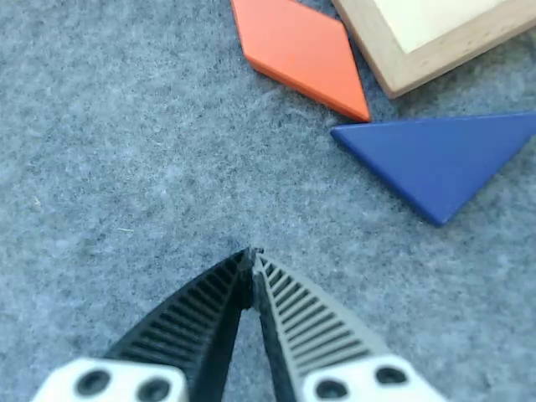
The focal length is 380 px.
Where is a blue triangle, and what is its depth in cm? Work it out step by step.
Location: (444, 160)
Opposite edges: (433, 118), (440, 225)
Size in the image = sqrt((440 - 433)^2 + (225 - 118)^2) = 107 px
Physical size ≈ 3.4 cm
Depth = focal length * physical size / size in the image = 380 * 3.4 / 107 = 12.1 cm
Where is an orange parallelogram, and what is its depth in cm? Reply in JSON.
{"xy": [297, 50], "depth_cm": 13.0}
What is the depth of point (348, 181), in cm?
13.3
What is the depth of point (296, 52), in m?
0.13
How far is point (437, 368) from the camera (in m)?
0.12
